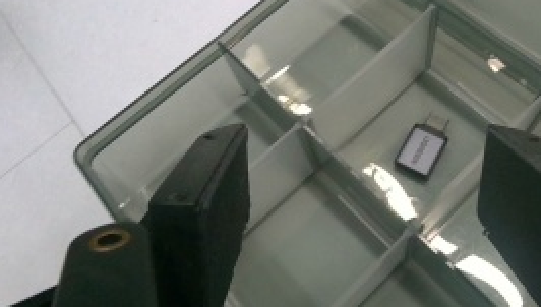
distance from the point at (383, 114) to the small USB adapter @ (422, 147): 0.9 inches
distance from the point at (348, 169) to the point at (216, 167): 2.7 inches
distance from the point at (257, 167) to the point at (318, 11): 3.4 inches
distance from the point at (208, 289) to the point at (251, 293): 3.8 inches
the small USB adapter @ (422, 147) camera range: 6.4 inches
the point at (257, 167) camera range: 5.6 inches
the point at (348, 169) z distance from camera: 5.6 inches
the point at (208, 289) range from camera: 3.0 inches
